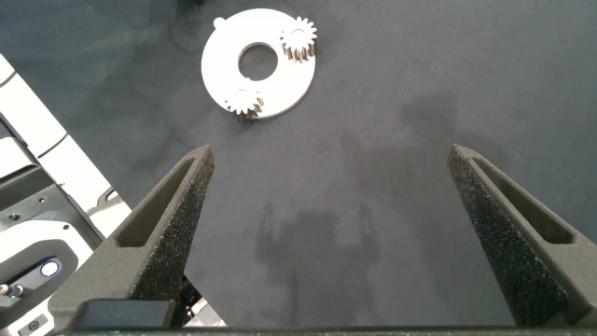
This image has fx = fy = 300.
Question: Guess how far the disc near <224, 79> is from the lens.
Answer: about 362 mm

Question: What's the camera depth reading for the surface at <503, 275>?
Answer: about 91 mm

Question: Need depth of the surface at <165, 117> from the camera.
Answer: about 368 mm

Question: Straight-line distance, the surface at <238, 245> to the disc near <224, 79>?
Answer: about 196 mm

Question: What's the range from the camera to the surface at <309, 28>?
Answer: about 345 mm

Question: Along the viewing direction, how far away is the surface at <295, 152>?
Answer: about 352 mm

